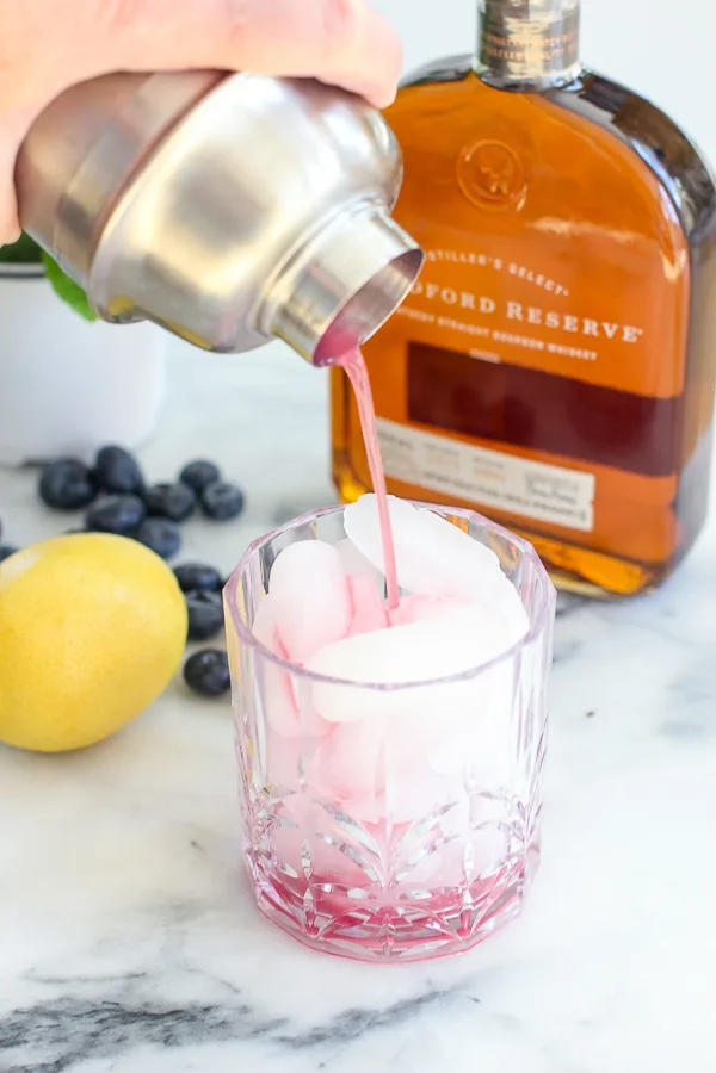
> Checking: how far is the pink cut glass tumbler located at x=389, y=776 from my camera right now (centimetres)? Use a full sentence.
The camera is separated from the pink cut glass tumbler located at x=389, y=776 by 62.0 cm.
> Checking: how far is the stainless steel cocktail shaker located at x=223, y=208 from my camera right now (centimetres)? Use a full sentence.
The camera is separated from the stainless steel cocktail shaker located at x=223, y=208 by 58.6 cm.
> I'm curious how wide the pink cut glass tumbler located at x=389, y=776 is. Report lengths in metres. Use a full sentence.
The span of the pink cut glass tumbler located at x=389, y=776 from edge to edge is 0.084 m.
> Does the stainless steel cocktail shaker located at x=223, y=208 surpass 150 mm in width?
No.
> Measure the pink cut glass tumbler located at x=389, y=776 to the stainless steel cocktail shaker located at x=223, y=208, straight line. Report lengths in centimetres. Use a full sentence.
A string stretched from the pink cut glass tumbler located at x=389, y=776 to the stainless steel cocktail shaker located at x=223, y=208 would measure 16.2 cm.
